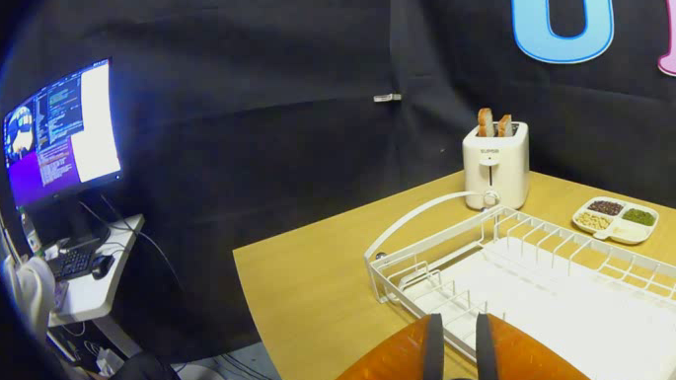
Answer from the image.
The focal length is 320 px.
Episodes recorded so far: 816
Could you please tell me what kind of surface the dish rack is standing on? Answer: It is standing on a table with a light wood-coloured top.
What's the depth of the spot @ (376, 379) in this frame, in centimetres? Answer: It's 8.8 centimetres away.
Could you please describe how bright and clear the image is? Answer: The table area is well lit and reasonably clear, though the image is a little soft and the far left corners are dark.
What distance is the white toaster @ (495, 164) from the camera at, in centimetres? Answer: Around 52.8 centimetres.
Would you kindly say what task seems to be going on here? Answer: It isn't certain, but the gripper is held over the white wire rack, perhaps ready to pick something up or put it down.
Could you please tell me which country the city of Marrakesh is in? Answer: Marrakesh is in Morocco.
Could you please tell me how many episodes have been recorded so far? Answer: So far, 816 episodes have been recorded.
